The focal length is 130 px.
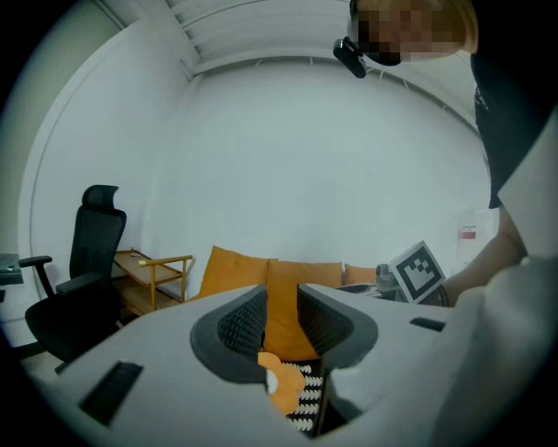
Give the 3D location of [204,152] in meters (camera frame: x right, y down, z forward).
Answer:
(-0.573, -0.516, 0.840)

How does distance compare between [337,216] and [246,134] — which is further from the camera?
[246,134]

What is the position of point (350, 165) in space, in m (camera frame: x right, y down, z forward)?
(0.431, -0.347, 0.729)

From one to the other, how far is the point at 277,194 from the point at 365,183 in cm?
54.2

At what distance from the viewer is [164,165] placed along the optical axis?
0.873 metres

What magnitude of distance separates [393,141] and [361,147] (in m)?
0.314

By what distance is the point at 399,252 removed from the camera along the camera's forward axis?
2.120 feet

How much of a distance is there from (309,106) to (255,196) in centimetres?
80.0

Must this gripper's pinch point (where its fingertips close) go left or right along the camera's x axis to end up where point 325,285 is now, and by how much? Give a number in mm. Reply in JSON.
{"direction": "right", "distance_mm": 201}

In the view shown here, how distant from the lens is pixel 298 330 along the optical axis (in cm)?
48.4

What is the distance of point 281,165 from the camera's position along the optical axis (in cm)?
77.1

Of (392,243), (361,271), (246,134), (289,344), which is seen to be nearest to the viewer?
(289,344)

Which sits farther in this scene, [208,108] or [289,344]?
[208,108]

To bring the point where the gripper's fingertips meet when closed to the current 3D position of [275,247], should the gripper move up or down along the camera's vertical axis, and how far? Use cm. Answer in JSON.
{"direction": "down", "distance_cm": 9.2}

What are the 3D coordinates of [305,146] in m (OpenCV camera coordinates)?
(0.154, -0.479, 0.768)

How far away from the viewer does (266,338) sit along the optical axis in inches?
19.25

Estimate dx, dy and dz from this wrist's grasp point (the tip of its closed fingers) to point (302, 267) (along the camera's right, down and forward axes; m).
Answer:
(0.092, 0.170, 0.505)

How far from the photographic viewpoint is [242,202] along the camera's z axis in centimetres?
77.3

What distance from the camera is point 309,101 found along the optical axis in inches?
31.41

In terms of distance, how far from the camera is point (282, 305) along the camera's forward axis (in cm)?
53.3

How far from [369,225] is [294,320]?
642 millimetres

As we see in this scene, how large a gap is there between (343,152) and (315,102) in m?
0.492

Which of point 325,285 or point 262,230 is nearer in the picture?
point 325,285

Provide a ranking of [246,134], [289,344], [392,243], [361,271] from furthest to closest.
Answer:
[246,134], [392,243], [361,271], [289,344]

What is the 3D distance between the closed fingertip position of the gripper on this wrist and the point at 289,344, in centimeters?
60.2

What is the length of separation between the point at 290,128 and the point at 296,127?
1.75 inches

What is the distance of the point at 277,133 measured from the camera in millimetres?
795
